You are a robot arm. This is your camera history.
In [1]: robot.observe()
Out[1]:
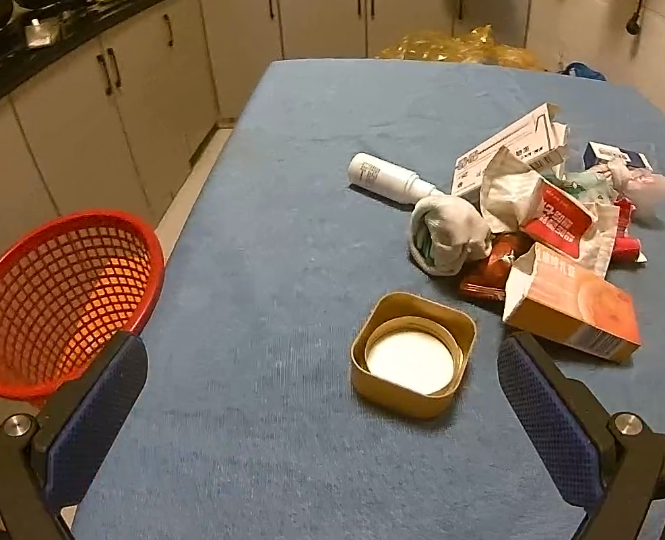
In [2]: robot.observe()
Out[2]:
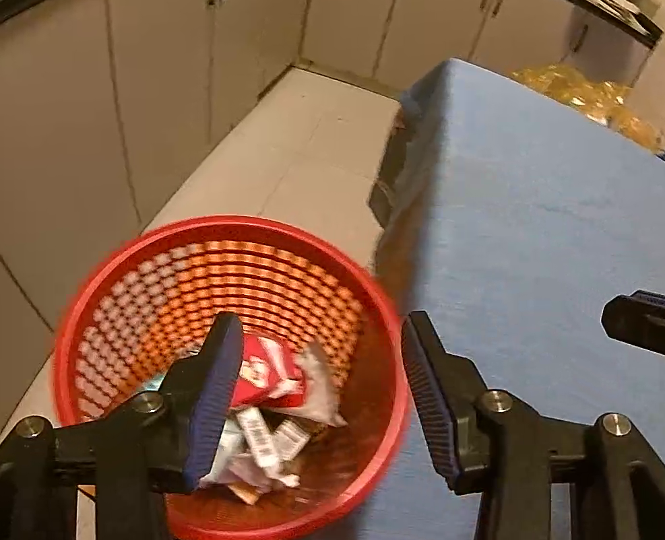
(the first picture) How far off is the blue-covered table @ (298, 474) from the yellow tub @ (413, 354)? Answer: about 100 millimeters
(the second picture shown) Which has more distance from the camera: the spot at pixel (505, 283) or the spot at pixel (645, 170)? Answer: the spot at pixel (645, 170)
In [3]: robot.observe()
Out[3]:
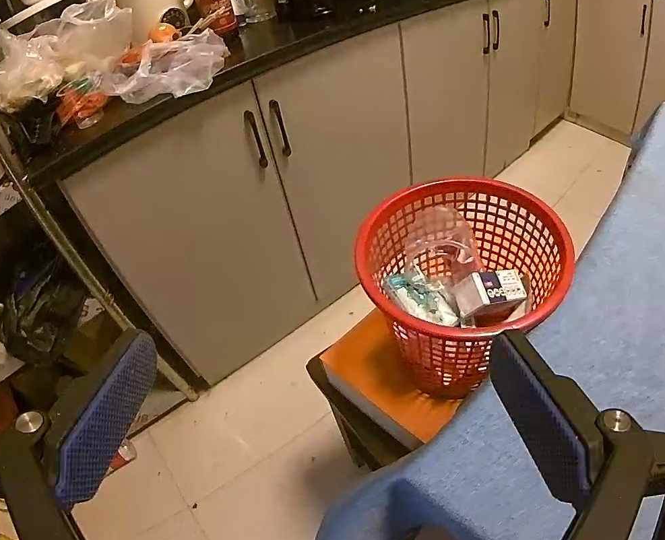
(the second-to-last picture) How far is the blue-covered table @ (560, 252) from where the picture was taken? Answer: about 334 millimeters
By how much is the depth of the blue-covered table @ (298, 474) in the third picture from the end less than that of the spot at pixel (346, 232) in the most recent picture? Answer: 896 millimeters
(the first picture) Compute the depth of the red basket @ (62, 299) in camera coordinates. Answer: about 383 millimeters
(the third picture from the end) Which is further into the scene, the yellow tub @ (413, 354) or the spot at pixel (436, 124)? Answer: the spot at pixel (436, 124)
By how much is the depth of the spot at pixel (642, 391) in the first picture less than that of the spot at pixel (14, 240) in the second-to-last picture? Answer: 372 millimeters
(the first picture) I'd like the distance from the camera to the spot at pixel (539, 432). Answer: about 87 millimeters
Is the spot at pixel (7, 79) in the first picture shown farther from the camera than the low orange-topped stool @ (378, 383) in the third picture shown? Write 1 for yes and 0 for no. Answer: 1
